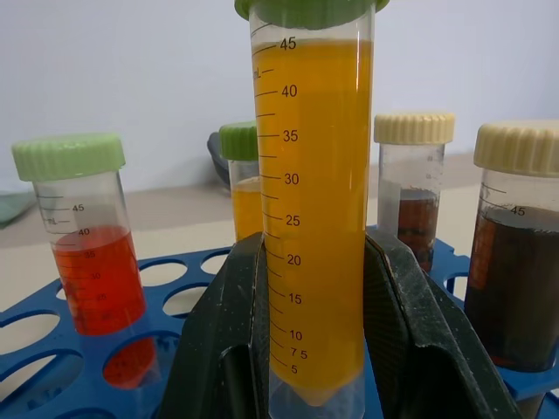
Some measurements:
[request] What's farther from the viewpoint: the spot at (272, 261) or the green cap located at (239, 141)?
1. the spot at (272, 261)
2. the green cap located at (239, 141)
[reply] 2.
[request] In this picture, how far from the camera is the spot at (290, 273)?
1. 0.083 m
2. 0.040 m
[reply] 1.
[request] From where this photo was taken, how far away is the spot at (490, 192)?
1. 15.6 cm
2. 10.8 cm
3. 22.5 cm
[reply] 2.
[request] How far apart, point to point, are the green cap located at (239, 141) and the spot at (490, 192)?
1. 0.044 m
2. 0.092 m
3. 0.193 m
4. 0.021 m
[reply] 2.
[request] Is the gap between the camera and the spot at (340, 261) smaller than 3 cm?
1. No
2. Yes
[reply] 1.
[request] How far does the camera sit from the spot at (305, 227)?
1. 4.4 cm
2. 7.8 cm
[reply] 2.
